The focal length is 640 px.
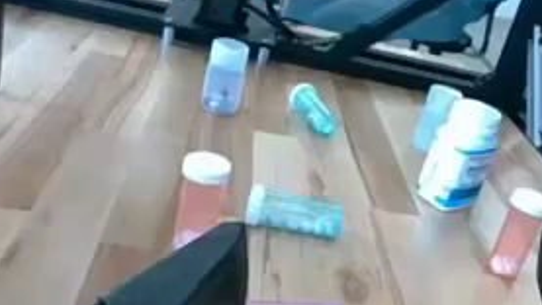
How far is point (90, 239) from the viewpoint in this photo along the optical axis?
38.4 centimetres

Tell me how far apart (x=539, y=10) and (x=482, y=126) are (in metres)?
0.328

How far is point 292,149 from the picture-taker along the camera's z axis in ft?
1.788

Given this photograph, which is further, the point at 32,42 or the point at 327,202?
the point at 32,42

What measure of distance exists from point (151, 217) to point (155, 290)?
1.120 ft

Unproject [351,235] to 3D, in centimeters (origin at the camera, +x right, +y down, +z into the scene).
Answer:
(5.7, 5.9, 44.4)

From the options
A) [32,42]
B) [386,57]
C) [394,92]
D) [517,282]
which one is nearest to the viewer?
[517,282]

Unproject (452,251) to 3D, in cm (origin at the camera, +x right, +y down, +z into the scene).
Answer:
(13.3, 7.2, 45.1)

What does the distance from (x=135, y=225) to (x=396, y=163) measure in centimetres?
25.5

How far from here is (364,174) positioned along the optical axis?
531 mm

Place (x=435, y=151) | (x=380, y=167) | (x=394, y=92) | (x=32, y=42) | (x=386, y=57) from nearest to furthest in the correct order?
(x=435, y=151), (x=380, y=167), (x=32, y=42), (x=394, y=92), (x=386, y=57)

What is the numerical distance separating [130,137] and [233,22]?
275 millimetres

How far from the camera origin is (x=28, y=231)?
0.379 m

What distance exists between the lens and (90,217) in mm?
402

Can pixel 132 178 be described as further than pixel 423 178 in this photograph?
No

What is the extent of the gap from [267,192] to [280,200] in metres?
0.011

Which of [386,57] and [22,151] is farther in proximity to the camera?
[386,57]

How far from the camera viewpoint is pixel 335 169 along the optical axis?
0.531 meters

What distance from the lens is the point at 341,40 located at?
0.751 m

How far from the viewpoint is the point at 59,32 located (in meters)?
0.675

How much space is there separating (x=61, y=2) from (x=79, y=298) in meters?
0.475

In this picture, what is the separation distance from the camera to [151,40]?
0.720 metres

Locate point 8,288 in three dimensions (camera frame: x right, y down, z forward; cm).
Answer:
(-13.0, 6.8, 33.6)
